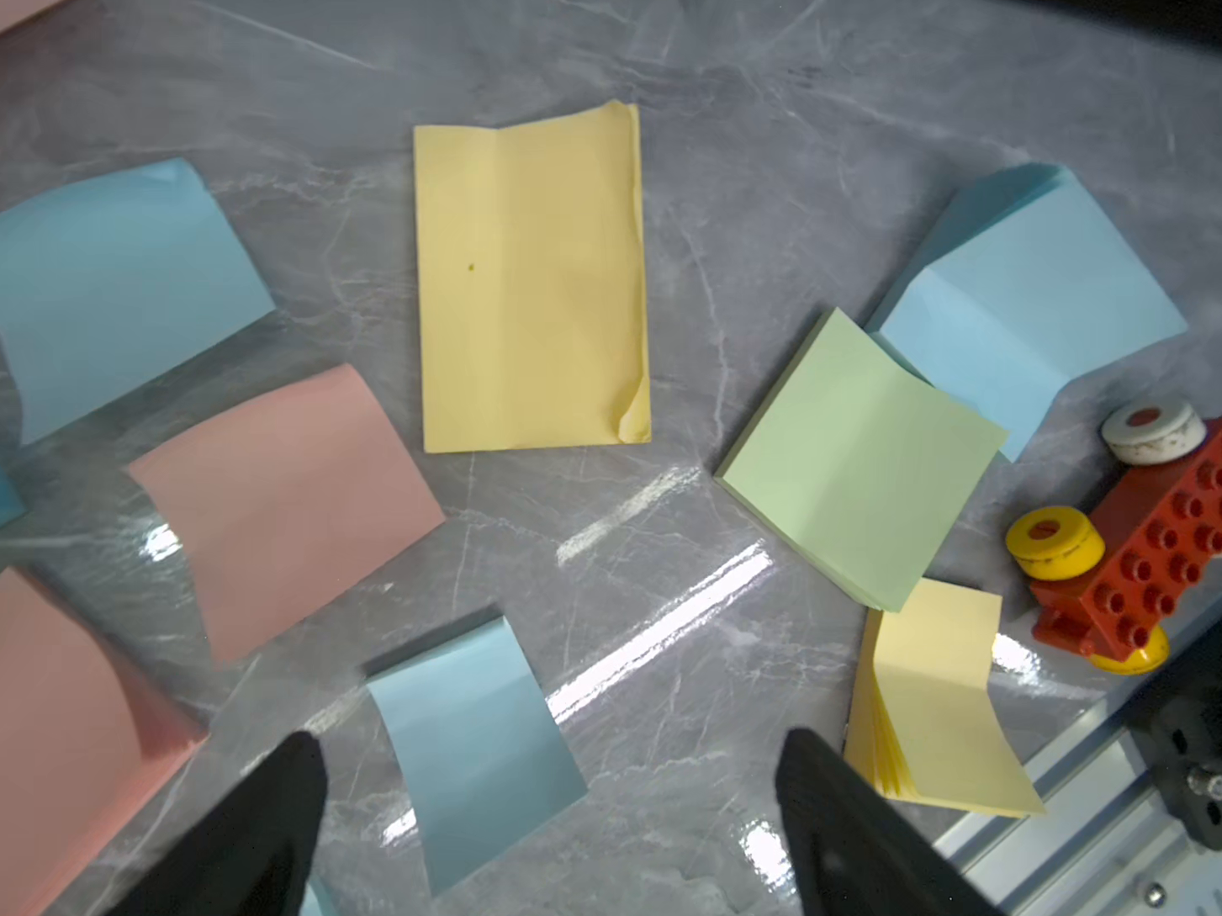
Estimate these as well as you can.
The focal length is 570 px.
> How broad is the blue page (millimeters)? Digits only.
52
